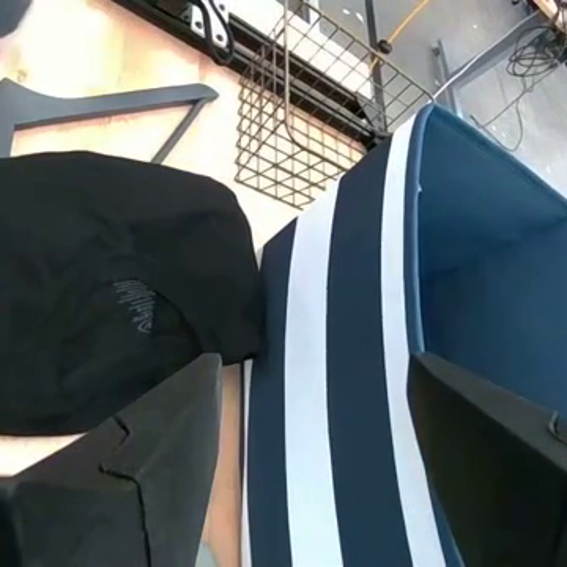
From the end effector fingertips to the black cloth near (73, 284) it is 31.7 cm.
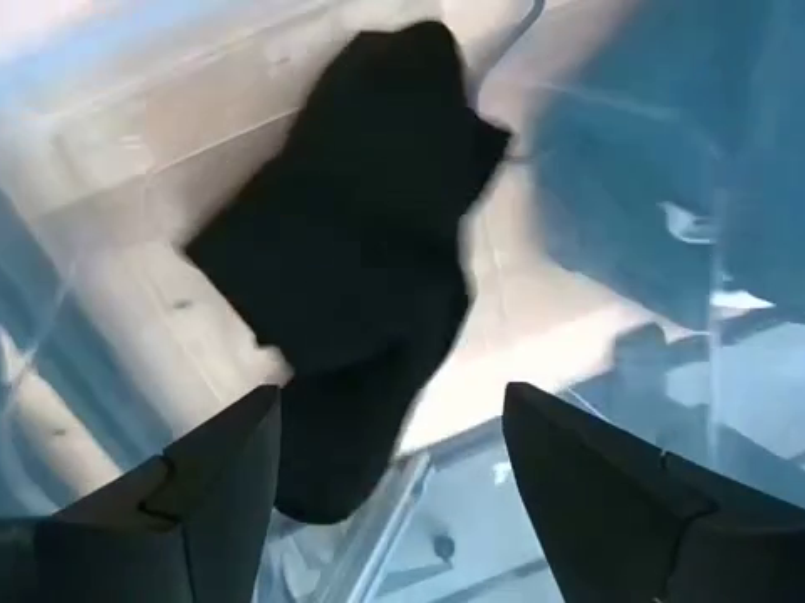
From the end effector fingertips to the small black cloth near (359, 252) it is 11.0 cm.
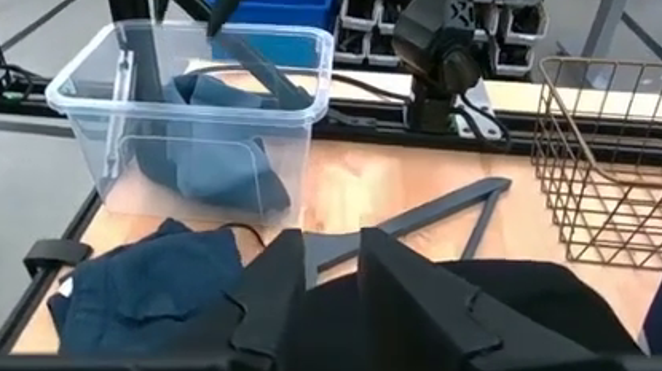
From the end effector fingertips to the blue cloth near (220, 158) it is 38.1 cm.
